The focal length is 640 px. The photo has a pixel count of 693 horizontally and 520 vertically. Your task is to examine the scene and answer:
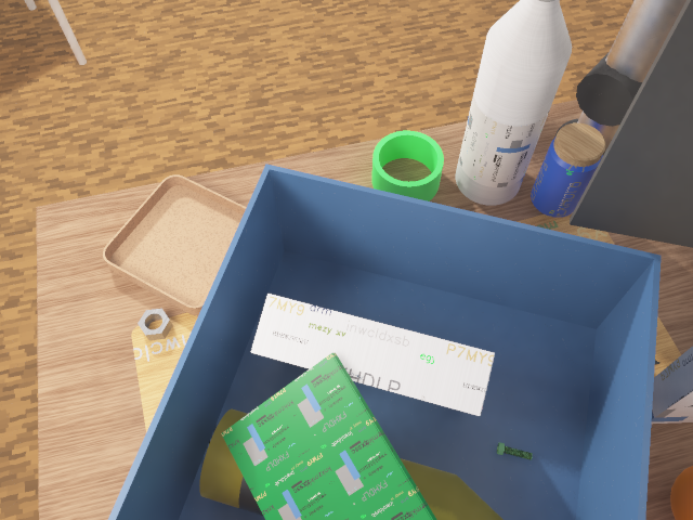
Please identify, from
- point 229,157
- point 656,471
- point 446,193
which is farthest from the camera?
point 229,157

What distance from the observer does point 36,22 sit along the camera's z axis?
2.366m

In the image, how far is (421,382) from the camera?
0.565 metres

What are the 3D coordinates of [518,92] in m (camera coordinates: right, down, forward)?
(0.179, -0.175, 0.669)

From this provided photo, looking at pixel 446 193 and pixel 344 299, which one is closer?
pixel 344 299

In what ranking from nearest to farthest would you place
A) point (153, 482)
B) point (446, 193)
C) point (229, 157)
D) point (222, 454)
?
point (153, 482) → point (222, 454) → point (446, 193) → point (229, 157)

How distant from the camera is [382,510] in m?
0.534

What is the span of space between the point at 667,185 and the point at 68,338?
0.667 m

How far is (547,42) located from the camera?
629mm

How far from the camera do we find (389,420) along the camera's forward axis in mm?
703

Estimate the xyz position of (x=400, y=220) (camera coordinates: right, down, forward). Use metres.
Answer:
(0.057, -0.042, 0.677)

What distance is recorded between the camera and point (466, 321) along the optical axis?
761 mm

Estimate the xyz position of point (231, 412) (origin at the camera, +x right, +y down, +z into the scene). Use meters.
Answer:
(-0.115, 0.152, 0.639)

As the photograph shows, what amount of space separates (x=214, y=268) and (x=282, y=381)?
17.3 centimetres

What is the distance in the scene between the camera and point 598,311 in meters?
0.719

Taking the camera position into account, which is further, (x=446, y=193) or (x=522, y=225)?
(x=446, y=193)

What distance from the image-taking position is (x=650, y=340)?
0.568 metres

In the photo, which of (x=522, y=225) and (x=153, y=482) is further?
(x=522, y=225)

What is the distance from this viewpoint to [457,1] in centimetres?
240.2

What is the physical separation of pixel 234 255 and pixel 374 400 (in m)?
0.232

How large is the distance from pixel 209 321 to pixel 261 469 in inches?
5.64

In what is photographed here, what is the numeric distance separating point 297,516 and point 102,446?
259 millimetres

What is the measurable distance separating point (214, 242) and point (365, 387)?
0.269 meters
